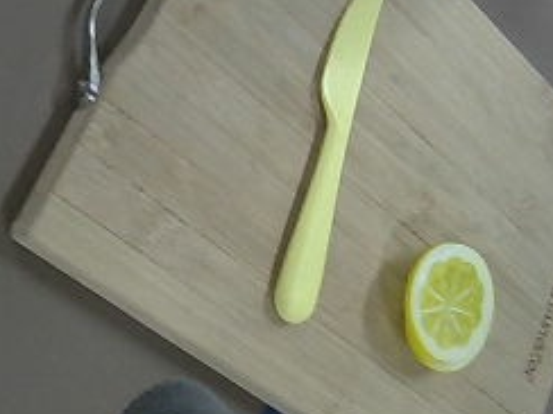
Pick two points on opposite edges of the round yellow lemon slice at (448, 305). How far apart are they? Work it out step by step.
Physical size ≈ 6.1 cm
Opposite edges: (448, 243), (448, 369)
Apparent size = 369 − 243 = 126 px
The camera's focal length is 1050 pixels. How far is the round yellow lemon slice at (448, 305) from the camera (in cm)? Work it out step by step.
Distance from the camera = focal length × physical size / apparent size = 1050 × 6.1 / 126 = 50.8 cm
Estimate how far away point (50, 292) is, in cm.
41.7
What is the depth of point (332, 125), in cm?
48.1
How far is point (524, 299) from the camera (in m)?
0.571
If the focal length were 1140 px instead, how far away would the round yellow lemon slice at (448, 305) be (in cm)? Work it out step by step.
Distance from the camera = focal length × physical size / apparent size = 1140 × 6.1 / 126 = 55.2 cm
